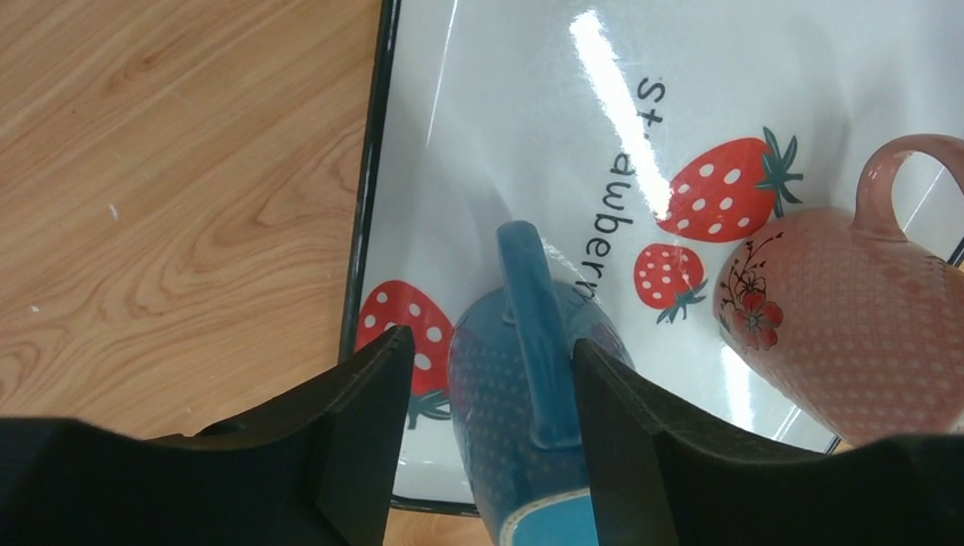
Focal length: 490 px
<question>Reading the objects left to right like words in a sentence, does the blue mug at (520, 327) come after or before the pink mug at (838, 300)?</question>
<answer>before</answer>
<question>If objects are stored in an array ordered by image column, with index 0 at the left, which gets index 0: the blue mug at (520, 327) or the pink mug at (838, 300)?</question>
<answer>the blue mug</answer>
